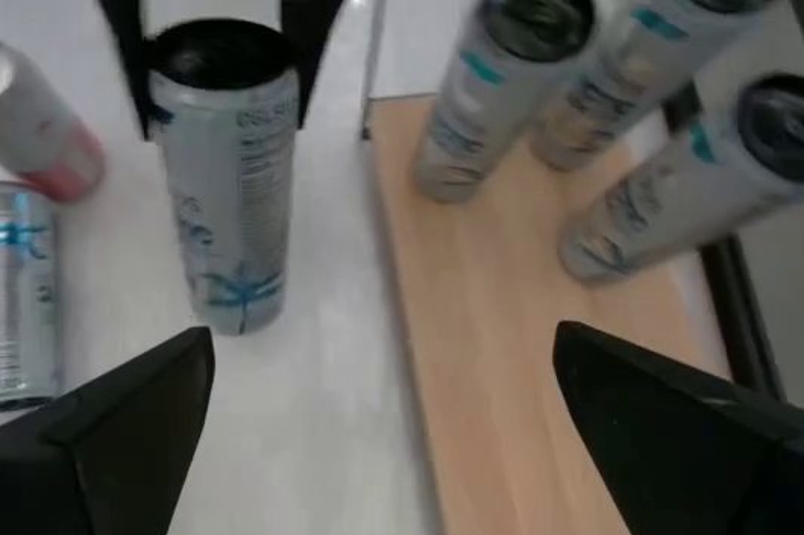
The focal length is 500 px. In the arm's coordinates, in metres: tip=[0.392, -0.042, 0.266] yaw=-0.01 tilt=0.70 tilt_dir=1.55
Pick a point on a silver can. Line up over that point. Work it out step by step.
Silver can: at (738, 167)
Spot straight below the gripper: (349, 419)
Gap right in the image: about 0.160 m
Gap up in the image: about 0.094 m
Image right, in the arm's axes = (cos(yaw), sin(yaw)) = (cos(-0.01), sin(-0.01)) = (1.000, -0.010)
Image up, in the arm's axes = (-sin(yaw), cos(yaw)) = (0.010, 1.000)
Move = gap right * image right + gap up * image up = 0.160 * (1.000, -0.010) + 0.094 * (0.010, 1.000) = (0.161, 0.092) m
Goal = tip + move = (0.392, -0.042) + (0.161, 0.092) = (0.553, 0.050) m
Length of the move = sqrt(0.161^2 + 0.092^2) = 0.185 m
Lined up before moving (within 0.02 m)? 0.185 >= 0.02, so no
